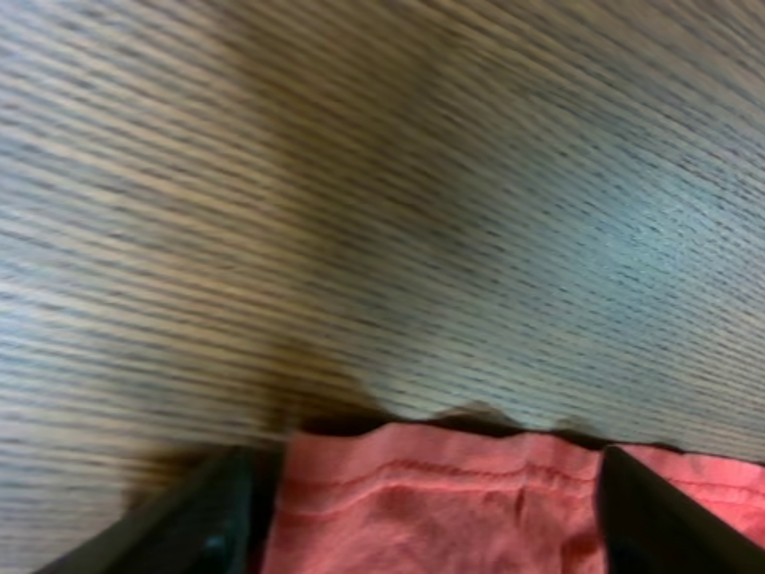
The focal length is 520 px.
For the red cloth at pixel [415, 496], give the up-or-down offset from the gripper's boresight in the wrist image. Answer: 0.023m down.
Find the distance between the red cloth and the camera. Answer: Close to 0.119m.
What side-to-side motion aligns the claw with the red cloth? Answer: 0.002m left, roughly.
